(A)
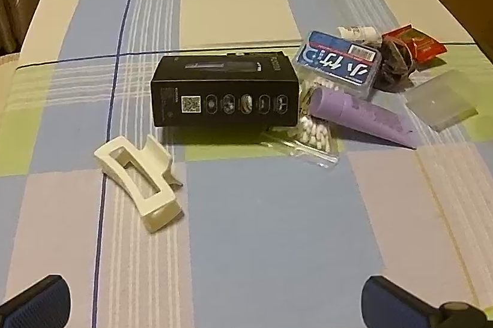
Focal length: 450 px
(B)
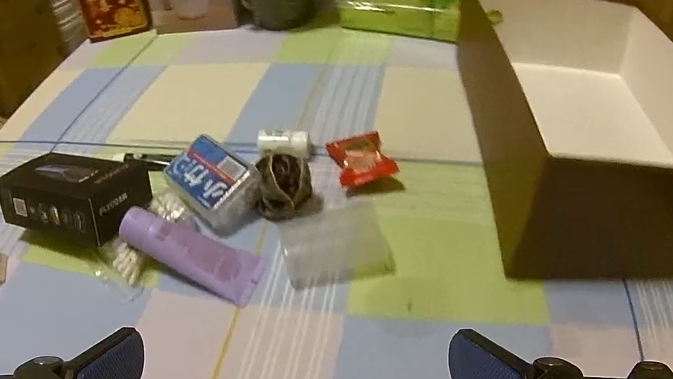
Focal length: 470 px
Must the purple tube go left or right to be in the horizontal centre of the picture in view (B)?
right
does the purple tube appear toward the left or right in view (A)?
right
